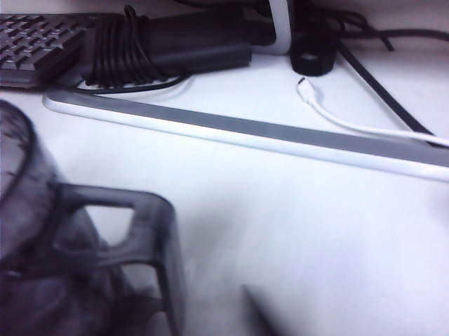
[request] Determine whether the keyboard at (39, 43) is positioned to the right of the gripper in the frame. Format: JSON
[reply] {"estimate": false}
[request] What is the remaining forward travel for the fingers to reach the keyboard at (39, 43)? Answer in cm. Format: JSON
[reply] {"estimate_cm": 24.0}
